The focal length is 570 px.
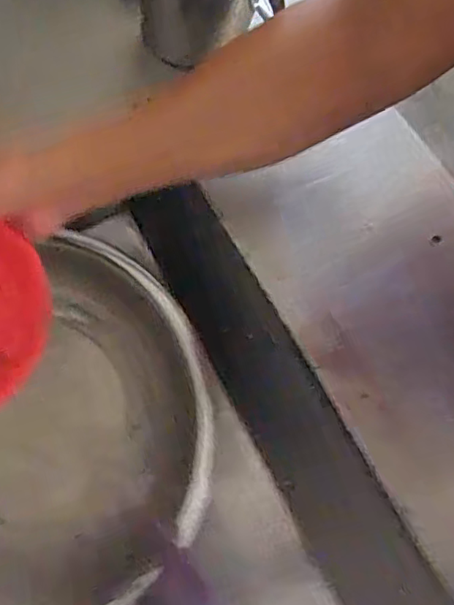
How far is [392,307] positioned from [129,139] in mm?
266

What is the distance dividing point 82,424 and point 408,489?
1.000 feet

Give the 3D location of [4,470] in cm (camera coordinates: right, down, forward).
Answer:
(-22.7, 16.7, 57.4)

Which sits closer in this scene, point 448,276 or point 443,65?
point 443,65

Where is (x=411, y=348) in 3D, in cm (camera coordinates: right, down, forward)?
(14.1, 3.2, 50.9)

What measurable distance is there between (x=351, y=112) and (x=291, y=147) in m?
0.045

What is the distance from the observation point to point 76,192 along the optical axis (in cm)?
40.6

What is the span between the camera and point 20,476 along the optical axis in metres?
0.577

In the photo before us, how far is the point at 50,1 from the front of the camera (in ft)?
1.931

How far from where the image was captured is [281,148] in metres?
0.410

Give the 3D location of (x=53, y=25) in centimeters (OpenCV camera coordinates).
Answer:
(-20.4, -32.7, 61.2)

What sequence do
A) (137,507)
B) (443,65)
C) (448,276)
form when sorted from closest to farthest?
1. (443,65)
2. (448,276)
3. (137,507)

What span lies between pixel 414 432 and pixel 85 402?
0.309 meters

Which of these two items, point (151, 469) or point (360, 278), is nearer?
point (360, 278)

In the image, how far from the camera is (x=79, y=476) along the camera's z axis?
59.0 cm

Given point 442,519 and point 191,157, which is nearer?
point 191,157

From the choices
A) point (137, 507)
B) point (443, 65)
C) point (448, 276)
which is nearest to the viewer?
point (443, 65)

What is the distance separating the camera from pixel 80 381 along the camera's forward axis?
607 millimetres

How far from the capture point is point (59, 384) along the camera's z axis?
60.2 cm

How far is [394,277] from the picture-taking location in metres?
0.527

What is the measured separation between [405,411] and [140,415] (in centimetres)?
25.1

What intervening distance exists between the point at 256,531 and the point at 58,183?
0.429 meters

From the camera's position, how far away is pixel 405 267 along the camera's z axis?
1.737ft
